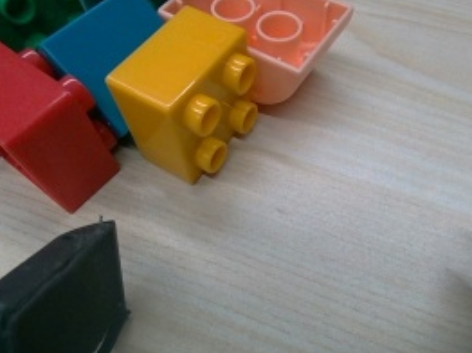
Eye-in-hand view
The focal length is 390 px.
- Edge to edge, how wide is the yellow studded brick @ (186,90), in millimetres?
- It's about 40 mm across.
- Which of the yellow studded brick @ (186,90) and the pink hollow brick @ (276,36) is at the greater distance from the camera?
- The pink hollow brick sits farther back.
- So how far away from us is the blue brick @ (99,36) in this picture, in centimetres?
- I'd estimate 10.2 cm.
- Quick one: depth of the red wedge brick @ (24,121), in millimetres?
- 85 mm from the camera.
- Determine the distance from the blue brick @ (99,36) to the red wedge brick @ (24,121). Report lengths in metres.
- They're about 0.033 m apart.
